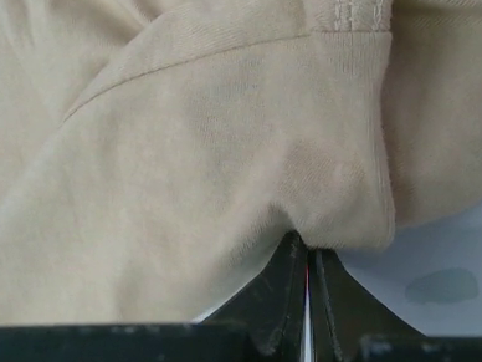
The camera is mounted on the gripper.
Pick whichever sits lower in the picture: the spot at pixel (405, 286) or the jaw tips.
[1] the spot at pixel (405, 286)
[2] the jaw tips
1

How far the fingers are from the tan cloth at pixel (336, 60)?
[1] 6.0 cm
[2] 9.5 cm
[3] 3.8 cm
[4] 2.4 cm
1

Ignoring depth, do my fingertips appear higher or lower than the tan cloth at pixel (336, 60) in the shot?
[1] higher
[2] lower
2

